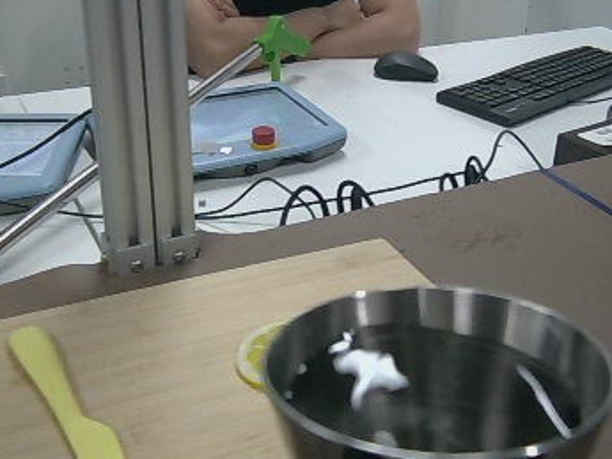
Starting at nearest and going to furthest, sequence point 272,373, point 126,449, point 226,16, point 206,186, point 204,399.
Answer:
point 272,373
point 126,449
point 204,399
point 206,186
point 226,16

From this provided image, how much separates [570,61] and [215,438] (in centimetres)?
116.8

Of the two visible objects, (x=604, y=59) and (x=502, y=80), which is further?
(x=604, y=59)

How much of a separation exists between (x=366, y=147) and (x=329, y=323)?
0.91m

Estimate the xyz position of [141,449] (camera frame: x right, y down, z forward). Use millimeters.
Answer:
(-86, 115, 445)

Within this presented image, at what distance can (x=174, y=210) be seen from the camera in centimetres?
60.9

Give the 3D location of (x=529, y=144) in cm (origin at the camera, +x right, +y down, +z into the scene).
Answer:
(31.2, -11.9, 113.1)

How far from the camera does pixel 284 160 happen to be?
3.424ft

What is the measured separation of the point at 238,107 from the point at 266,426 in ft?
2.39

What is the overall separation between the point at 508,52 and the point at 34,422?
1240mm

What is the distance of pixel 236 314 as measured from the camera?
0.55 m

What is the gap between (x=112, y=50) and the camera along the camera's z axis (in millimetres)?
536

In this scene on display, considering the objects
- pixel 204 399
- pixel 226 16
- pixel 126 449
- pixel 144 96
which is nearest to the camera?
pixel 126 449

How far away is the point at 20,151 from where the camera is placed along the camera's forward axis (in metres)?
0.99

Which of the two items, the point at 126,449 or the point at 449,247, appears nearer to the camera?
the point at 126,449

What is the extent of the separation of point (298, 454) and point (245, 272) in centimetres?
42.4

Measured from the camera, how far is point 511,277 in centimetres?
63.7

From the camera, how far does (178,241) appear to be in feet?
2.03

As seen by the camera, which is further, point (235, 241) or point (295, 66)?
point (295, 66)

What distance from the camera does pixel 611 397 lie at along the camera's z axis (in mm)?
152

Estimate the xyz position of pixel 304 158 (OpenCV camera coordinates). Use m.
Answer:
(-0.002, -0.090, 1.042)

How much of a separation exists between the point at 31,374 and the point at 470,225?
38.1 cm

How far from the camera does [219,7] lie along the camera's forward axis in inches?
53.36
